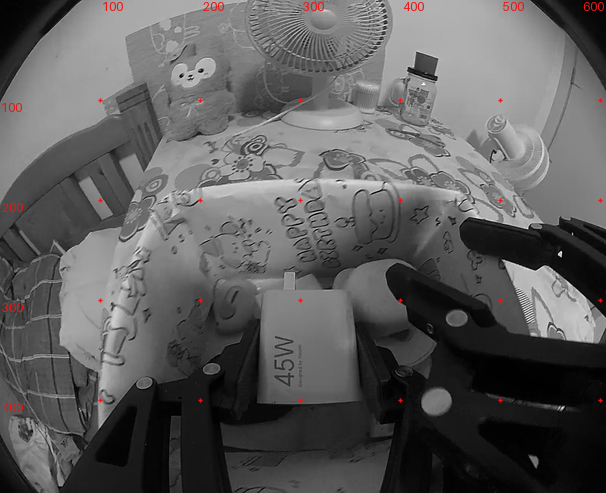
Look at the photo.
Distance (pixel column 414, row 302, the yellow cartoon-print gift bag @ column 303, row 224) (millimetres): 81
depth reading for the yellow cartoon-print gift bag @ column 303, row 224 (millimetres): 137
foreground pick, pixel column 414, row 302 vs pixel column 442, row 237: pixel column 414, row 302
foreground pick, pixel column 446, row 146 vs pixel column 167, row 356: pixel column 167, row 356
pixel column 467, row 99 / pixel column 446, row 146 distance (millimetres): 406
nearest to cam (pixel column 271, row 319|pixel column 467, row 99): pixel column 271, row 319
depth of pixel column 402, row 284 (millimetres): 93
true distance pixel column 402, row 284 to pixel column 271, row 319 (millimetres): 60
